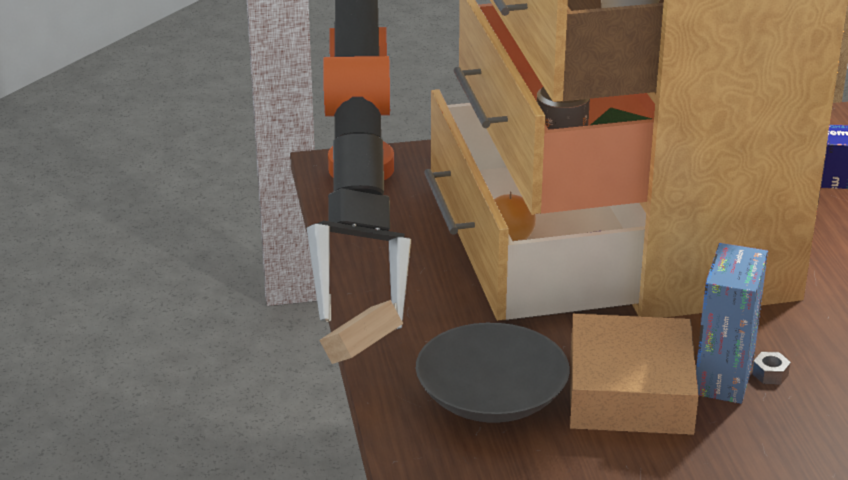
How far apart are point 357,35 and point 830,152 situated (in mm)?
753

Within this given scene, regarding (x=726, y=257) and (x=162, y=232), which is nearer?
(x=726, y=257)

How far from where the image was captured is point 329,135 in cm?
437.6

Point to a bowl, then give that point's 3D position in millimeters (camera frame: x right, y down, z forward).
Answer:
(492,371), at (85, 162, 1996)

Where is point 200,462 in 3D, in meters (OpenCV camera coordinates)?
(-0.443, 0.441, 3.206)

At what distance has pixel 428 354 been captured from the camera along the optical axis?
197.0 cm

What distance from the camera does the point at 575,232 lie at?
225.4 cm

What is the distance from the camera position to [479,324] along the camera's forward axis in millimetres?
2009

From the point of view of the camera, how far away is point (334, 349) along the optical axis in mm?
1910

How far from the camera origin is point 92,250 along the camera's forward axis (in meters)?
3.879

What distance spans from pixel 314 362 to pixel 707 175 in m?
1.638

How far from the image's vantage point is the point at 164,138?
4.362 metres

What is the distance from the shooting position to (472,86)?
7.371 ft

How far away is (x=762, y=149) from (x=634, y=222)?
264 millimetres

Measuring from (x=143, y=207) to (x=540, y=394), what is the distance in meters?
2.283

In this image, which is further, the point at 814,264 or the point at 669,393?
the point at 814,264

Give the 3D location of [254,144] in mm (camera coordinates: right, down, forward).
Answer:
(-454, -256, 4333)

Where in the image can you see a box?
(632, 374)

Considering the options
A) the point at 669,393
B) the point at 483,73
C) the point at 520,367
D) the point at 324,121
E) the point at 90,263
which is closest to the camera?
the point at 669,393
